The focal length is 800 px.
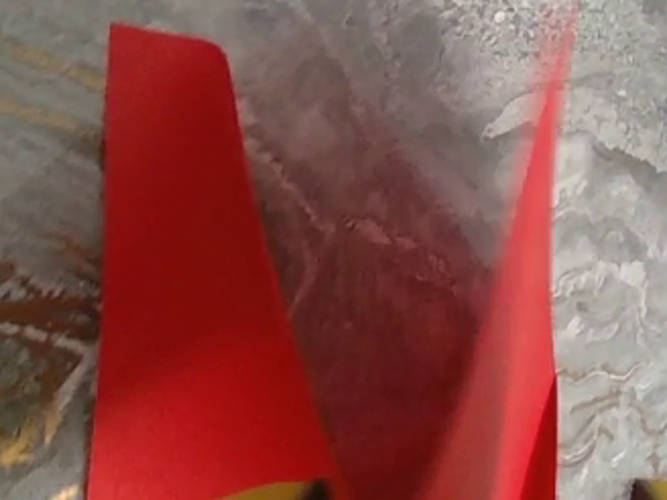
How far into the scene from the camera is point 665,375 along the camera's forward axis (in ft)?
0.707

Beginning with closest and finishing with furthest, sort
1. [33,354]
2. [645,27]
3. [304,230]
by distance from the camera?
1. [33,354]
2. [304,230]
3. [645,27]

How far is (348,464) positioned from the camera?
0.478 feet

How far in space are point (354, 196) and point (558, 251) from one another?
6.1 centimetres

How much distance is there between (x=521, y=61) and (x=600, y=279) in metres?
0.060

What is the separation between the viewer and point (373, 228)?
0.470 feet

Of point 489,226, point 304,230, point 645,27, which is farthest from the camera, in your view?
point 645,27

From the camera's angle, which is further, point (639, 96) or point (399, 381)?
point (639, 96)

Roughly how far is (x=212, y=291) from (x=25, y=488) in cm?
3.5

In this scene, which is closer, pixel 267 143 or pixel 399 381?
pixel 267 143

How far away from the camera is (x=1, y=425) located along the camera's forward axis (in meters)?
0.109

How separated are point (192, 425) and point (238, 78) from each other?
53 mm

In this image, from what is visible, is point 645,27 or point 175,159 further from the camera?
point 645,27

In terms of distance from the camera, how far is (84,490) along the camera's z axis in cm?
11.7

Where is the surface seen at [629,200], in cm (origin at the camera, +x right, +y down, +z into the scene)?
(7.5, -1.3, 19.4)

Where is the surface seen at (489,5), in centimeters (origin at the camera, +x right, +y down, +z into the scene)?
(3.1, -4.9, 15.5)

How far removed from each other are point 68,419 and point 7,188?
0.032 metres

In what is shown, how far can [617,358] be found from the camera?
19.8 centimetres

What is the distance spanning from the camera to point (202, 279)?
0.123m

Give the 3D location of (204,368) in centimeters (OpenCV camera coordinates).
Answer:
(-1.9, 1.8, 12.5)

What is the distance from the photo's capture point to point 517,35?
16.1cm

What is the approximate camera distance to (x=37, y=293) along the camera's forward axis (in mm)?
110

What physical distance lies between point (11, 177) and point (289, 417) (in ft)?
0.188
